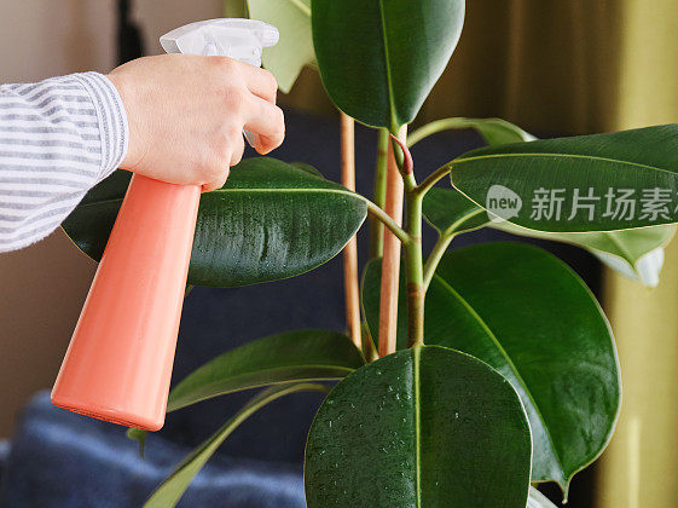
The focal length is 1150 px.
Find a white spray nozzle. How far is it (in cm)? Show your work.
Pixel: (224, 41)
Opposite edges: (160, 36), (276, 44)
Size in pixels = sqrt((276 - 160)^2 + (44 - 36)^2) = 116 px
Real size ≈ 7.4 cm
Distance from the camera = focal length * real size / size in pixels = 1150 * 7.4 / 116 = 73.4 cm
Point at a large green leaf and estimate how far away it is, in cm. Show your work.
Pixel: (244, 223)
Opposite edges: (63, 227), (363, 220)
Size in pixels = sqrt((363 - 63)^2 + (227 - 220)^2) = 300 px
Real size ≈ 19.5 cm
Distance from the camera = focal length * real size / size in pixels = 1150 * 19.5 / 300 = 74.8 cm
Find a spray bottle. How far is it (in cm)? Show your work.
Pixel: (146, 272)
Opposite edges: (99, 417), (226, 18)
Size in pixels = sqrt((226 - 99)^2 + (417 - 18)^2) = 419 px
Real size ≈ 24.8 cm
Distance from the camera = focal length * real size / size in pixels = 1150 * 24.8 / 419 = 68.1 cm
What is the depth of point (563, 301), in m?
0.82
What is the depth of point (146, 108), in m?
0.67
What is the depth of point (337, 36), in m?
0.74
